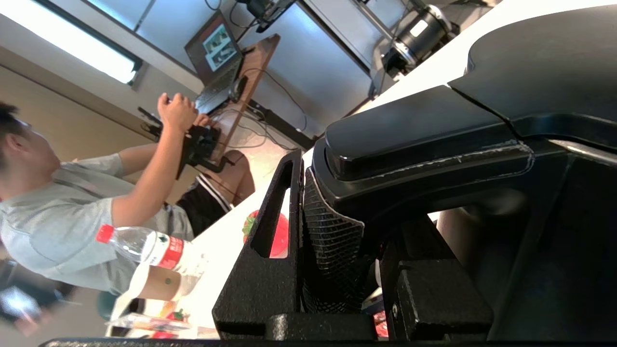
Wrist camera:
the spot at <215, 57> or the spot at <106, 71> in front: spot at <215, 57>
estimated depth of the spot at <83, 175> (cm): 108
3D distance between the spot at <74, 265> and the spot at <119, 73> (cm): 308
